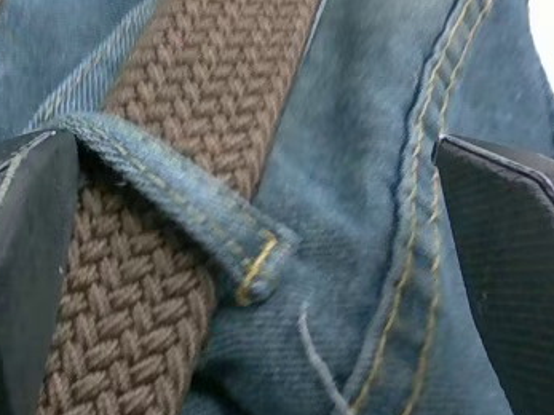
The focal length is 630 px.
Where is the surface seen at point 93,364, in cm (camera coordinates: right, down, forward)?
(-2.5, 2.1, 8.5)

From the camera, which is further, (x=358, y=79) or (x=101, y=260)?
(x=358, y=79)

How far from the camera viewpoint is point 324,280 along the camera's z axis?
0.110m

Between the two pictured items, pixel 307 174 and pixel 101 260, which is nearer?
pixel 101 260

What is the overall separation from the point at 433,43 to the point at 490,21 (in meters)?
0.030

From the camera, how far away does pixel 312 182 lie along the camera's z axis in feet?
0.404

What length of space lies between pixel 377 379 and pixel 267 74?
0.058m

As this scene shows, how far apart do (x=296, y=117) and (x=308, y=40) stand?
0.74 inches

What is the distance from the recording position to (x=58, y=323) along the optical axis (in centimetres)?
8.5

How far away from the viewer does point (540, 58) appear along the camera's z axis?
0.621ft

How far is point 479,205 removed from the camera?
0.293ft

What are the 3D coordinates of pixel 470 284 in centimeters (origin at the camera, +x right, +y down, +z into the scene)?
(2.7, 1.1, 9.3)

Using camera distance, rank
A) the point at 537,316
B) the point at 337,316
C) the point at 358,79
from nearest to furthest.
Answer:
1. the point at 537,316
2. the point at 337,316
3. the point at 358,79

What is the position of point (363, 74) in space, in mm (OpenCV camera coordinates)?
(19, -30, 143)

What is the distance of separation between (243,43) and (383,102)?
35 millimetres

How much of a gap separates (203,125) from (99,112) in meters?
0.020

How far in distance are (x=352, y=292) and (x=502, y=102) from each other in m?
0.079

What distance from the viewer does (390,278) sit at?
0.368ft

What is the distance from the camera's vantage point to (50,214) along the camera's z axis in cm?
7.9

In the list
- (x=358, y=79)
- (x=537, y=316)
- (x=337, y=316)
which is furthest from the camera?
(x=358, y=79)

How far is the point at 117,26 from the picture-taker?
12.8 cm

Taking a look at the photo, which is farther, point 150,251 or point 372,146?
point 372,146

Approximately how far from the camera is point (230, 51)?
0.392 feet
